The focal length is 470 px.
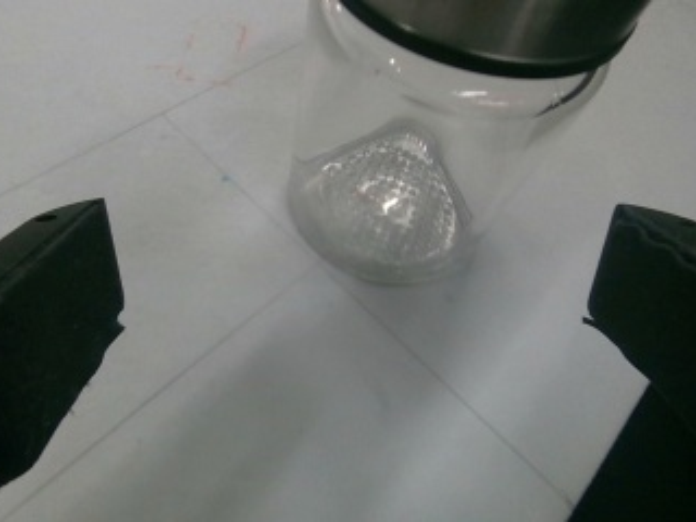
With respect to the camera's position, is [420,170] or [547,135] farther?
[547,135]

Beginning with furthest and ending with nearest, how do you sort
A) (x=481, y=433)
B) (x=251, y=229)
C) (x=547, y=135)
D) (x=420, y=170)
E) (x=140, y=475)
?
(x=547, y=135)
(x=420, y=170)
(x=251, y=229)
(x=481, y=433)
(x=140, y=475)

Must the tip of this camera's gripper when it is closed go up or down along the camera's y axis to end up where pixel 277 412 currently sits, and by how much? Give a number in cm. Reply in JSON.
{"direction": "down", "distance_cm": 4.9}

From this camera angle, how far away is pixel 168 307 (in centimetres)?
14.8

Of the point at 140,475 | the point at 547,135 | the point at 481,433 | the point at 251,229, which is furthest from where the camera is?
the point at 547,135

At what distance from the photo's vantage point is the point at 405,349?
156 mm

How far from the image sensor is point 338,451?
13.6cm

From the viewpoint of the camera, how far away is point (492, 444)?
0.475 ft

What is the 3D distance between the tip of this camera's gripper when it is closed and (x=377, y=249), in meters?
0.07

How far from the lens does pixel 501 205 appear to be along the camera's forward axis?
195 millimetres

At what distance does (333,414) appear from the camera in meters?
0.14

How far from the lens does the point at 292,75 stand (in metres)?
0.21

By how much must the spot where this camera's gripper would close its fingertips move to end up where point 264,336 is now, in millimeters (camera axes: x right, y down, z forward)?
(-26, 28, 42)

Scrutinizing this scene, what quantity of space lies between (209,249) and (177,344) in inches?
1.41

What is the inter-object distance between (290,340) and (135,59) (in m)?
0.15

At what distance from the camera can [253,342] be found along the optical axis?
14.8cm

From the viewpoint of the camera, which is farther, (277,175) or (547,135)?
(547,135)

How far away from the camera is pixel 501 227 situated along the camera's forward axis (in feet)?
0.62

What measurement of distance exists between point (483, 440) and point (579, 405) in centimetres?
3.7

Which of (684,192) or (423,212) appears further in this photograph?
(684,192)

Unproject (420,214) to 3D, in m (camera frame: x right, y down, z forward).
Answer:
(0.028, -0.018, 0.186)

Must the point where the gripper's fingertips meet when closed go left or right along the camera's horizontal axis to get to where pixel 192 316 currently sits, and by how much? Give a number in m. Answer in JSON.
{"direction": "left", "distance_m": 0.049}

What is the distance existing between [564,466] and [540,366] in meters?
0.03

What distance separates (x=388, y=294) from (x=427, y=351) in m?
0.02

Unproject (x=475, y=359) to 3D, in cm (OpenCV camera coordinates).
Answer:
(4.2, 3.3, 15.8)

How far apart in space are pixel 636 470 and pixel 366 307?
0.10 m

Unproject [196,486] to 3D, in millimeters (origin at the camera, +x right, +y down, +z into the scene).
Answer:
(-41, 60, 124)
